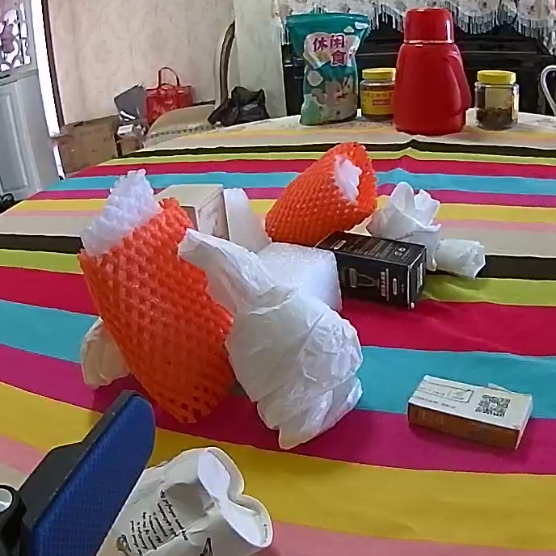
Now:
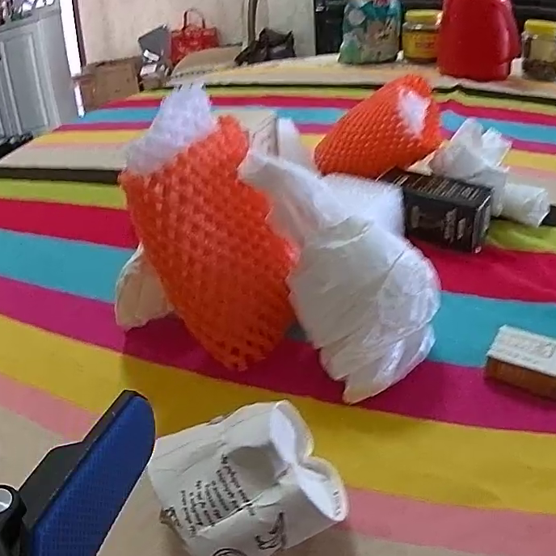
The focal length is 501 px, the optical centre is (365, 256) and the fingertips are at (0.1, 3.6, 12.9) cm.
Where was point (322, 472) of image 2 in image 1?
[253, 508]
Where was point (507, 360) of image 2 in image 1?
[426, 407]
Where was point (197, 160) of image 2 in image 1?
[141, 242]
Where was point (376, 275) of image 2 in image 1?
[297, 337]
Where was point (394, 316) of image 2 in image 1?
[316, 372]
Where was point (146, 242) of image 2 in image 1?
[102, 313]
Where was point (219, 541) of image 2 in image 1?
out of view
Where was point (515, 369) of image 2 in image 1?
[434, 415]
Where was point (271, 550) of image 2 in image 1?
out of view
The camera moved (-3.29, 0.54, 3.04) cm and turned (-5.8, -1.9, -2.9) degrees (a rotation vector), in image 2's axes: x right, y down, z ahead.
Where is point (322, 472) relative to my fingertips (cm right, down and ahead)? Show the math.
Match in image 1: (253, 508)
Lens distortion: too large to triangulate
Depth: about 17.7 cm
Right of the camera: about -1.6 cm
Down from the camera: about 8.2 cm
Offset = (right, down, depth) - fingertips = (-1.6, 8.2, 17.7) - (0.1, 3.6, 12.9) = (-1.7, 4.6, 4.8) cm
Would closing now pinch that exact spot? no
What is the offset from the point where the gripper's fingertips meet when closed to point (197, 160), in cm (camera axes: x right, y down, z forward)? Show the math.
Match in image 1: (141, 242)
Lens distortion: too large to triangulate
Depth: about 22.3 cm
Right of the camera: about -7.9 cm
Down from the camera: about -4.5 cm
Offset = (right, down, depth) - fingertips = (-7.9, -4.5, 22.3) - (0.1, 3.6, 12.9) = (-8.0, -8.1, 9.4) cm
Would closing now pinch that exact spot? no
